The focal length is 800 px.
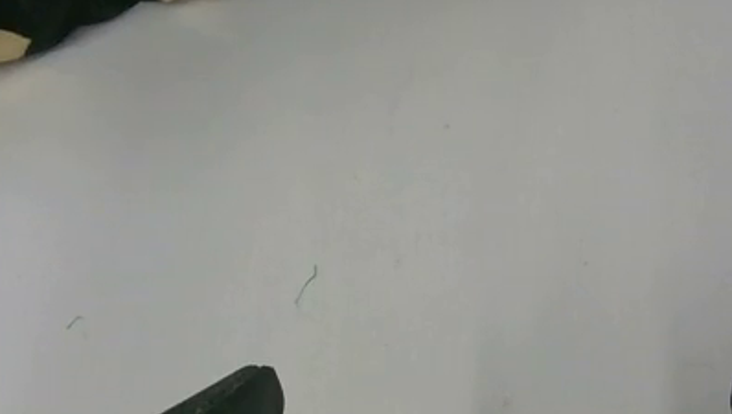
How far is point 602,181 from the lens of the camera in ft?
0.88

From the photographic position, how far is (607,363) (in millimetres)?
236

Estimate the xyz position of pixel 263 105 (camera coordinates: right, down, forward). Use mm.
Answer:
(-45, -46, 391)

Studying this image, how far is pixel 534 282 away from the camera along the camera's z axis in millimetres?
265

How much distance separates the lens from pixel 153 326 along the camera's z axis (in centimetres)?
36.4

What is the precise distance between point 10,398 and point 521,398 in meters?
0.26

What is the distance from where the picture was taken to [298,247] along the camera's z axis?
13.23 inches

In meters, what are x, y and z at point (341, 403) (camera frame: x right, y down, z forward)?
(-0.008, 0.071, 0.288)

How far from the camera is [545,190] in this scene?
0.917ft

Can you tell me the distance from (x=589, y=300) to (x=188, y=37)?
28.4 cm

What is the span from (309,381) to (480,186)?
0.10m

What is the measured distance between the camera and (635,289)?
24.3cm

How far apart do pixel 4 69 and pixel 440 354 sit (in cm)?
39.4

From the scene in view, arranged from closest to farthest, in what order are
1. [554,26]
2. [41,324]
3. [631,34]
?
[631,34] < [554,26] < [41,324]

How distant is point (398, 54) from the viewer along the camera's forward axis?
355 millimetres

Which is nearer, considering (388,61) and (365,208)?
(365,208)

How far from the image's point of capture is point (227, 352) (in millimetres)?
332

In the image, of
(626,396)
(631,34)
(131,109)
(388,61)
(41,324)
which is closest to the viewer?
(626,396)

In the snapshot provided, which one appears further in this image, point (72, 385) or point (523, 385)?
point (72, 385)

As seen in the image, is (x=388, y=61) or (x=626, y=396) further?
(x=388, y=61)

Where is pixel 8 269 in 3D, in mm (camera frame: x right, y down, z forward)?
(-181, 34, 448)

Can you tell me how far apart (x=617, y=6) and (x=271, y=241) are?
169mm
